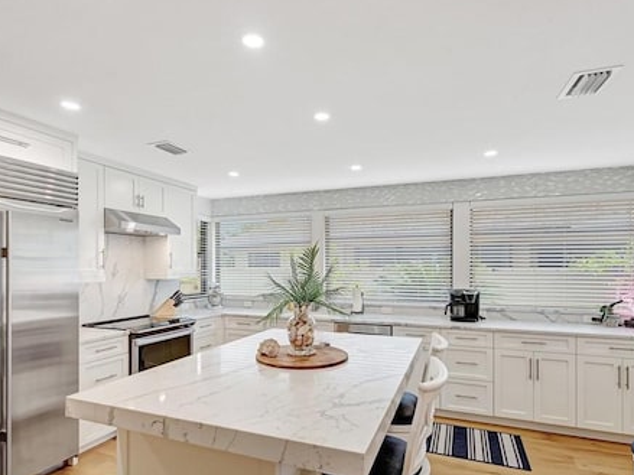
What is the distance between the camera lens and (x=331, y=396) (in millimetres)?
1518

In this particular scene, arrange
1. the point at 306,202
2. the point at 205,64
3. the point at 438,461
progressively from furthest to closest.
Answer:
the point at 306,202 > the point at 438,461 > the point at 205,64

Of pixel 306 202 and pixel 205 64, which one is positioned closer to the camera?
pixel 205 64

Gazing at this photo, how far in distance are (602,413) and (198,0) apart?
418 cm

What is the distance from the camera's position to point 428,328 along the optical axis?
13.0ft

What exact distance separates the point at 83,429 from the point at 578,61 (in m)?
4.01

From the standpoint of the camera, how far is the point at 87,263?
337 centimetres

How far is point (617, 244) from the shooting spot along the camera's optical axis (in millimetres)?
3962

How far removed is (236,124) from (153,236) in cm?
205

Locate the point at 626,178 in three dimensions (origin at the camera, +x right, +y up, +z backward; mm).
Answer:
(3019, 564, -3934)

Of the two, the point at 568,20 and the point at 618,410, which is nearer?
the point at 568,20

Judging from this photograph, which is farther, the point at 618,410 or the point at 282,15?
the point at 618,410

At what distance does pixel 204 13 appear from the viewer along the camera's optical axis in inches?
62.8

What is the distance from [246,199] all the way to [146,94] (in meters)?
3.29

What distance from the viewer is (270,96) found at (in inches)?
92.5

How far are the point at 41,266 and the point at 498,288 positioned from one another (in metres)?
4.23

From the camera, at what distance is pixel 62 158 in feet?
9.52

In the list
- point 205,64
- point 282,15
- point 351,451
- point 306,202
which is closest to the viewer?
point 351,451

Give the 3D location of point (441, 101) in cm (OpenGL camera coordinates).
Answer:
(75, 81, -245)

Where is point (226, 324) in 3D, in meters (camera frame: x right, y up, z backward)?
(-1.16, -1.11, -4.92)

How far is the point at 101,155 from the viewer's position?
355cm

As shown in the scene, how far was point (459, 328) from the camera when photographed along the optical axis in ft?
12.7

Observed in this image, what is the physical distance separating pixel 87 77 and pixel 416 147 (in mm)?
2402
